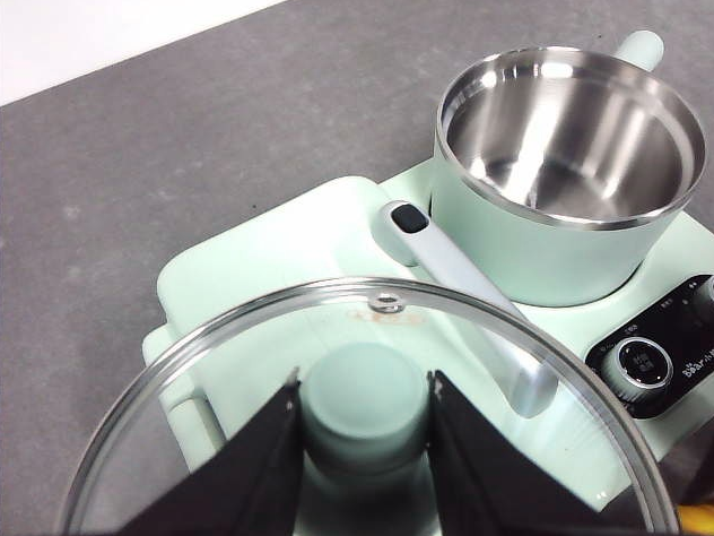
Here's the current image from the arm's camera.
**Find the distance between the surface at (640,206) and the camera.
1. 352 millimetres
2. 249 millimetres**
1.

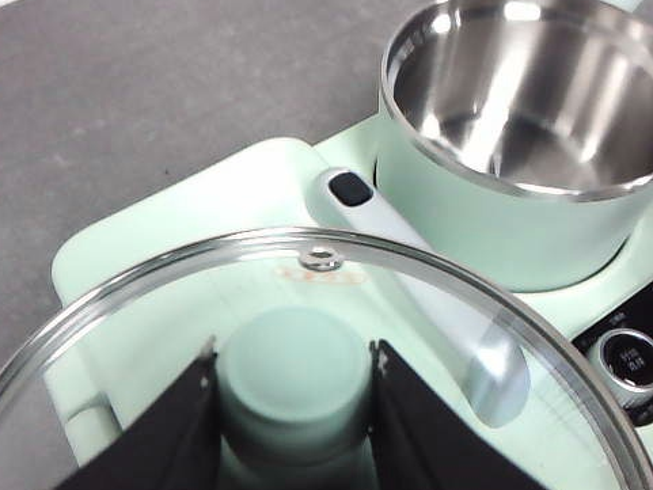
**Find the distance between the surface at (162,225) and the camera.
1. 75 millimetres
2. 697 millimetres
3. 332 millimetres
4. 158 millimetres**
3.

